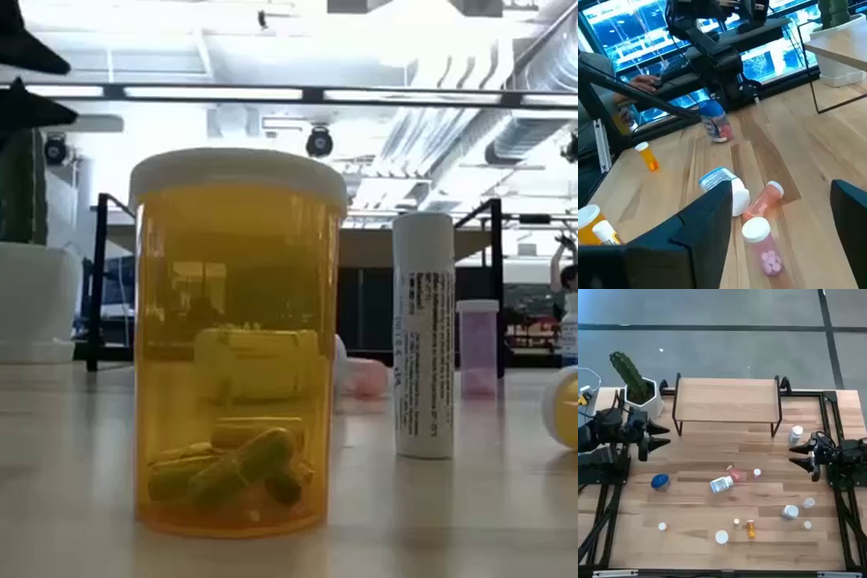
From the wrist camera view, how far is the pink vial at pixel [765, 252] from the fingertips?
0.176 m
